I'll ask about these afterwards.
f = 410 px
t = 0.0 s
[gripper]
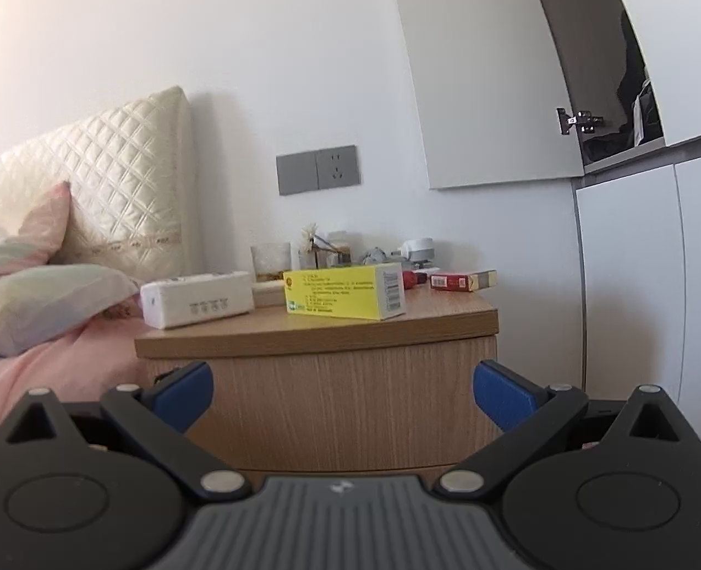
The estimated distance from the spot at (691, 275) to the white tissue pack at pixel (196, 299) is 68 centimeters.
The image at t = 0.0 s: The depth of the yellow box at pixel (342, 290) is 43 centimeters.
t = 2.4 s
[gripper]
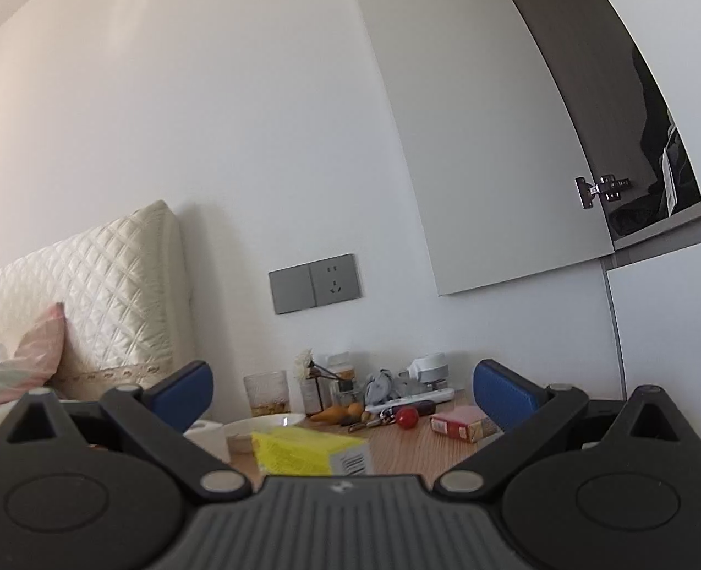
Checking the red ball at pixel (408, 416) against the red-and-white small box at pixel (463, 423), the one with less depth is the red-and-white small box.
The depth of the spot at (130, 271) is 74 centimeters.
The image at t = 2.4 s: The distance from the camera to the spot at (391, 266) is 77 centimeters.
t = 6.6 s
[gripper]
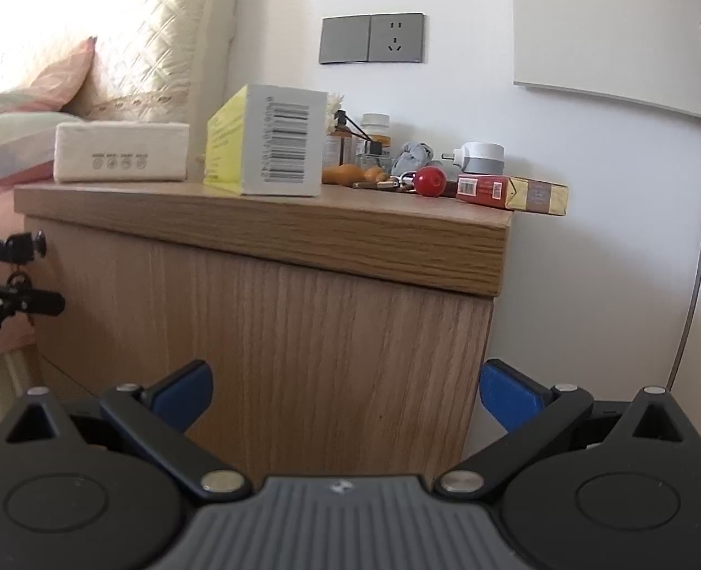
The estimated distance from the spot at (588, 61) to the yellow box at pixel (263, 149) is 53 centimeters.
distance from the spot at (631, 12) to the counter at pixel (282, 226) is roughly 61 centimeters
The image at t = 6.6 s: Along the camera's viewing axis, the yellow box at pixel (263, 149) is 17 centimeters out.
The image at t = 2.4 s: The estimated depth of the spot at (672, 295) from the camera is 44 centimeters.
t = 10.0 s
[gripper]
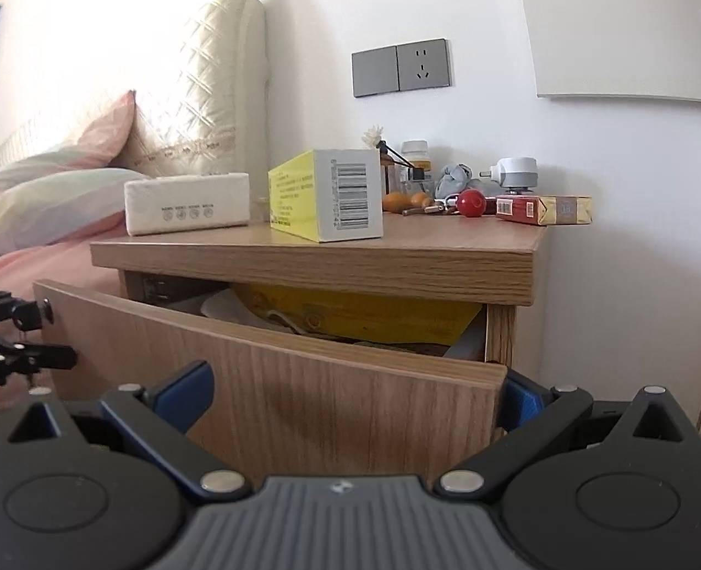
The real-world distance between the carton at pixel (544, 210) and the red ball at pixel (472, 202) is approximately 13 centimeters.
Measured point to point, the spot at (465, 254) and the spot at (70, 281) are 46 centimeters apart.
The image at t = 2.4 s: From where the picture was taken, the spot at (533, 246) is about 69 centimeters away.
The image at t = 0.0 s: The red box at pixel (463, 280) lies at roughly 52 centimeters from the camera.
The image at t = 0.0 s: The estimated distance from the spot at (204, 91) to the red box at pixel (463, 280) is 75 centimeters.
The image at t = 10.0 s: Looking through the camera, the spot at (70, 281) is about 42 centimeters away.
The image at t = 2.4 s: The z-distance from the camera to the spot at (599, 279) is 68 centimeters.
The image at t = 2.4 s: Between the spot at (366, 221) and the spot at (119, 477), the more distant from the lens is the spot at (366, 221).
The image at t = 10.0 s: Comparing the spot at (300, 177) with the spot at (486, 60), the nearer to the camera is the spot at (300, 177).
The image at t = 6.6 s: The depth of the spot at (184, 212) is 19 centimeters.
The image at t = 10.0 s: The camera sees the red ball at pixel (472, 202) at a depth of 41 centimeters.
